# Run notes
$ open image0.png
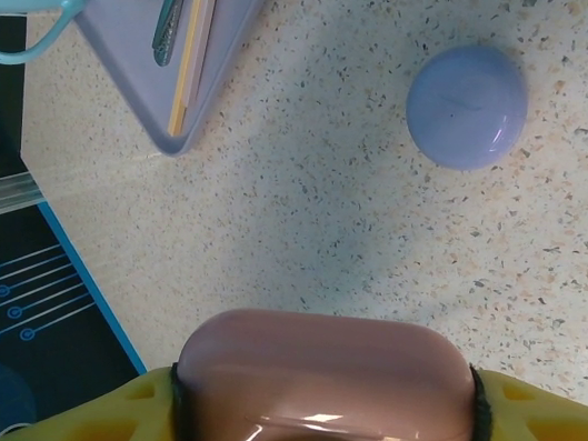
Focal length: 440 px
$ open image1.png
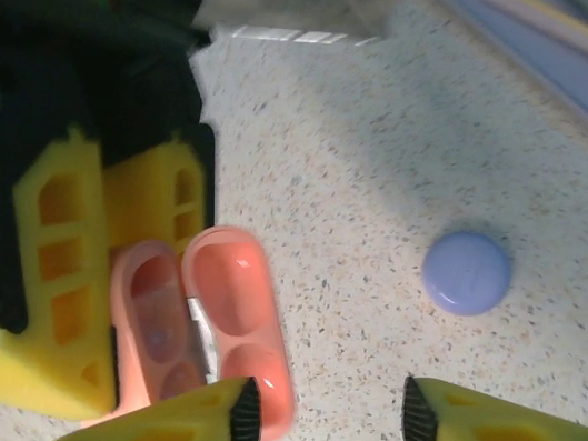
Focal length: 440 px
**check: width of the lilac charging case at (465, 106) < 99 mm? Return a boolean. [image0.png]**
True

